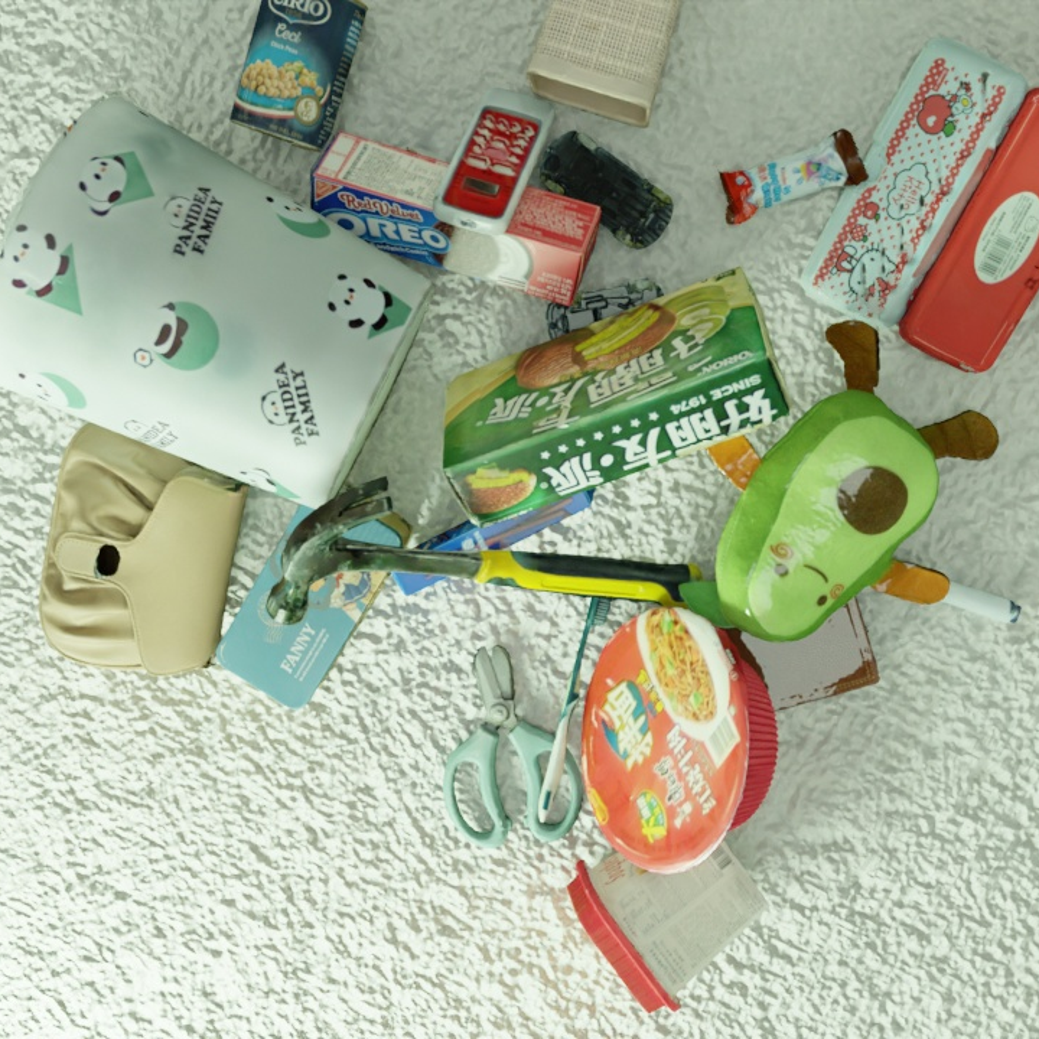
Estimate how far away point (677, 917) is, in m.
0.969
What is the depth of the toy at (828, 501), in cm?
95.6
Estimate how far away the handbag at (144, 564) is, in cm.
102.8
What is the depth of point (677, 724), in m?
0.950
